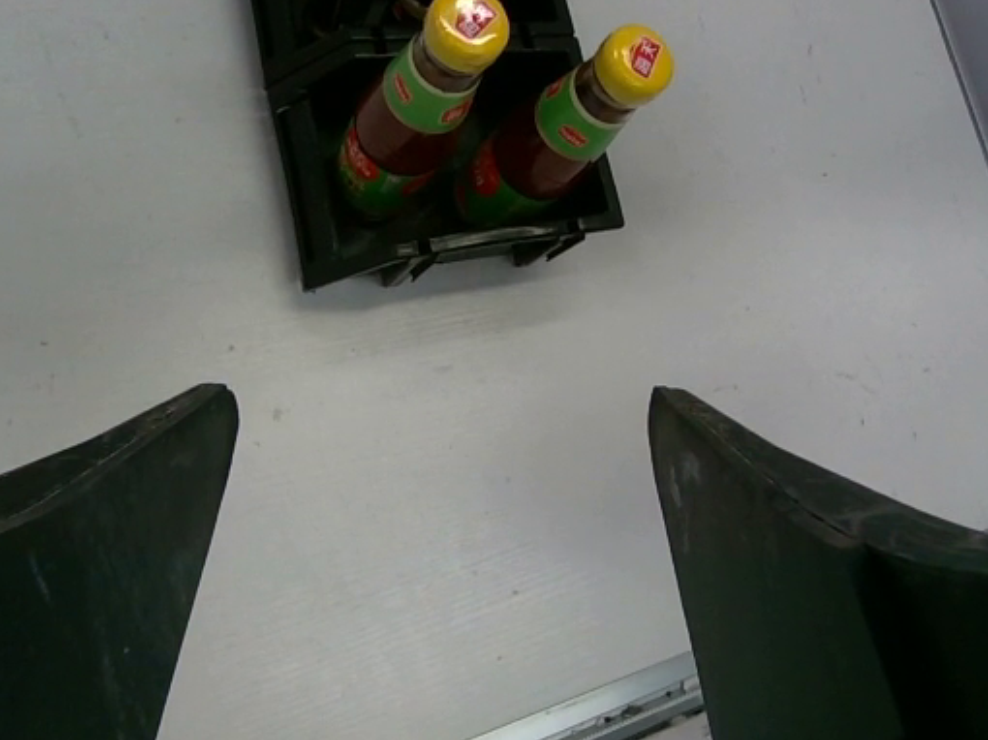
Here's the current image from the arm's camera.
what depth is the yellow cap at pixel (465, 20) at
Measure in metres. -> ~0.295 metres
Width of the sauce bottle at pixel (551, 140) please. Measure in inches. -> ~1.6 inches
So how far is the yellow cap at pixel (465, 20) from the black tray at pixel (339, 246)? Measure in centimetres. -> ~15.9 centimetres
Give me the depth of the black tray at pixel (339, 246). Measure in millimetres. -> ~415 millimetres
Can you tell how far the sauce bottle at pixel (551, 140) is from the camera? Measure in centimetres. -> ~36.9 centimetres
